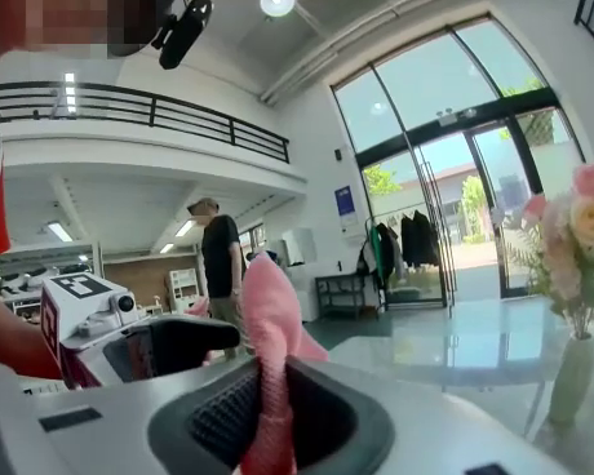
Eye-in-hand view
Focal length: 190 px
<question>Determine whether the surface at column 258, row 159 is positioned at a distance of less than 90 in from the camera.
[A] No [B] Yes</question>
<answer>A</answer>
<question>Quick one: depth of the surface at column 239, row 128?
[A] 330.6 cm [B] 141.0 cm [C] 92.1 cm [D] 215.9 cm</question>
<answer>A</answer>
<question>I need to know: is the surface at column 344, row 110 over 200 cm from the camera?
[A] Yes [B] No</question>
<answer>A</answer>
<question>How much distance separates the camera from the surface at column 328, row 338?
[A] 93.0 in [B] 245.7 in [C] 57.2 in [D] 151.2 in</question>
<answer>A</answer>
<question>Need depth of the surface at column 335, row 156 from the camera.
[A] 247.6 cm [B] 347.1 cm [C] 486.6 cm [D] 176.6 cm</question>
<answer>B</answer>
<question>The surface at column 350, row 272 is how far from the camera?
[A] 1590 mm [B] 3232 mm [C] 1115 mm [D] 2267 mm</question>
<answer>B</answer>
